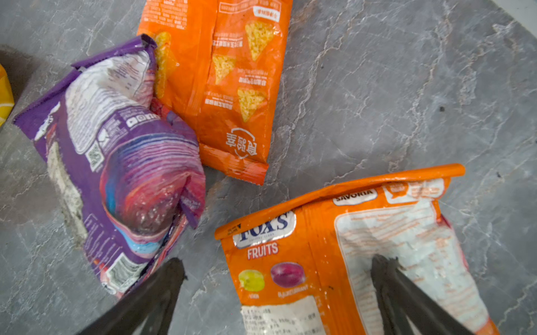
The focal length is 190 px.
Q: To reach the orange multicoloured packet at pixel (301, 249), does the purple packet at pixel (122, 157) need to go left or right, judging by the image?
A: right
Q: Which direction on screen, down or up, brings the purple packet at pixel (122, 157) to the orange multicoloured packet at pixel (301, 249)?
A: down
